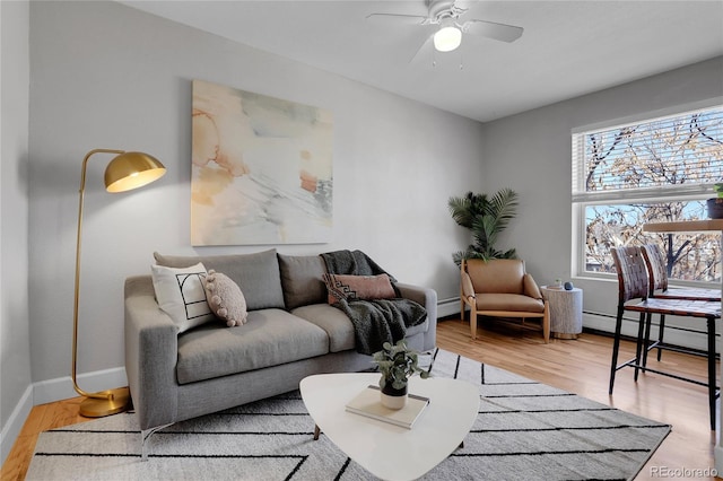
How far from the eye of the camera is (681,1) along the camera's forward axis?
240cm

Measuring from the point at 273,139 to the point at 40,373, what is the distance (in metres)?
2.24

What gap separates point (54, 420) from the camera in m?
2.09

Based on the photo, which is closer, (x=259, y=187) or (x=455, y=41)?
(x=455, y=41)

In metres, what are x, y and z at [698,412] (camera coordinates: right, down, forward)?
(2.01, 1.03, 2.20)

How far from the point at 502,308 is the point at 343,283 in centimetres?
173

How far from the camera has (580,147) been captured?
4.14m

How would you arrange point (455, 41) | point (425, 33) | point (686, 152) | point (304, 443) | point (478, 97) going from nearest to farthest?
point (304, 443) < point (455, 41) < point (425, 33) < point (686, 152) < point (478, 97)

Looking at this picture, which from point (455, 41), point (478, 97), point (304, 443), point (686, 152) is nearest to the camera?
point (304, 443)

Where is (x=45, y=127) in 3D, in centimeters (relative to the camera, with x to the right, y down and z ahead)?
(-193, -69, 226)

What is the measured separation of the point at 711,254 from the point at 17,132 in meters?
5.27

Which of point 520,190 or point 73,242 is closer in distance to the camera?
point 73,242

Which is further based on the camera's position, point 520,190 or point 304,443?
point 520,190

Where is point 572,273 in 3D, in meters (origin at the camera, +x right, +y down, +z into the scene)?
(2.39, 0.38, 4.19)

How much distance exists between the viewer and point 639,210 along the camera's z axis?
3.77 m

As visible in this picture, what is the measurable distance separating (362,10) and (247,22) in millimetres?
840

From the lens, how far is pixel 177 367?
1821 mm

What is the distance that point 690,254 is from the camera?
346 cm

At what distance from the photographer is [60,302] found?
91.2 inches

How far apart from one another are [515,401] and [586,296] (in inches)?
91.4

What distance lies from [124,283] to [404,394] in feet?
6.62

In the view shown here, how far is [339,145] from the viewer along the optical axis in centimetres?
360

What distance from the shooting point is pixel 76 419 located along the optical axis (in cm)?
211
